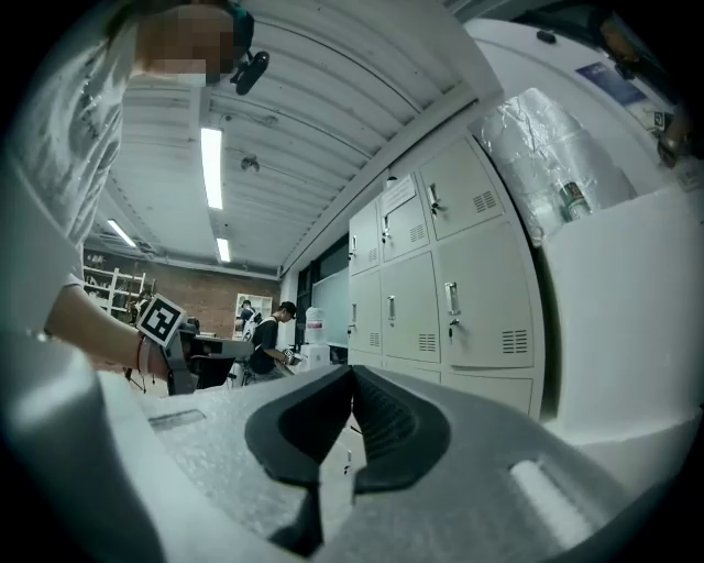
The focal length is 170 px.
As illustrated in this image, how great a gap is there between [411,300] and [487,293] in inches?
11.43

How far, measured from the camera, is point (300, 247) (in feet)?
11.845

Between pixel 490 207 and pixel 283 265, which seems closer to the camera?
pixel 490 207

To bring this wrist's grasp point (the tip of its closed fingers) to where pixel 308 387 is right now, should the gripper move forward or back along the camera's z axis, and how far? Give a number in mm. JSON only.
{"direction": "back", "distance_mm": 36}

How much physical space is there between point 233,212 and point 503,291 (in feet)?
11.419

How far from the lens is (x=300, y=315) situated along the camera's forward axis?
4162mm

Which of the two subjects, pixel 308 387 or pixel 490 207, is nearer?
pixel 308 387

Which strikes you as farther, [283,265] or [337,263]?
[283,265]

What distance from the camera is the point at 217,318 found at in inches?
158.87

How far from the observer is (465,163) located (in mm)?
488

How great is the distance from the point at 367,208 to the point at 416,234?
47.1 centimetres

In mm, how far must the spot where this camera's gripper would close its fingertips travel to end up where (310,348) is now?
1984

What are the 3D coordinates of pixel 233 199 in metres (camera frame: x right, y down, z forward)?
(-1.861, -1.325, 2.116)

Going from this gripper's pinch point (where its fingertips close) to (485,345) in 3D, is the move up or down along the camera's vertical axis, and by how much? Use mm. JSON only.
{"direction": "down", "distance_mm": 131}

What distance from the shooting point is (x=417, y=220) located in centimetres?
67.7

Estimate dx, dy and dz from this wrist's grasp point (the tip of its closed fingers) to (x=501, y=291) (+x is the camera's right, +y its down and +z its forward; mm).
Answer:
(437, -29, 277)

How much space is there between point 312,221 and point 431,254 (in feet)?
8.976

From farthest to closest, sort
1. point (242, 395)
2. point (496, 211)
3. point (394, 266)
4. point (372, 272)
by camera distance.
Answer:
point (372, 272), point (394, 266), point (496, 211), point (242, 395)

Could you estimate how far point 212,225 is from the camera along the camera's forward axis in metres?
2.534

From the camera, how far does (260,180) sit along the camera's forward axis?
186.8 centimetres

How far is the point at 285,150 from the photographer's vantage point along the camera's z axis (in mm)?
1481

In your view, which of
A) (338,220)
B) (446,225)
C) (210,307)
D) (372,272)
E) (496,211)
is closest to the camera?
(496,211)

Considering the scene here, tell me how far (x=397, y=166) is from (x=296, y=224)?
2170 millimetres

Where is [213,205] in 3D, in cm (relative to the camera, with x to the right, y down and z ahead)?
(-182.9, -104.2, 169.5)

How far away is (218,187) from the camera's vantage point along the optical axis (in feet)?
4.729

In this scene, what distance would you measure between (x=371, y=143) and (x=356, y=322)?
182.2cm

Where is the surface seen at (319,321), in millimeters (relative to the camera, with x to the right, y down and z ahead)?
(-417, 488, 2068)
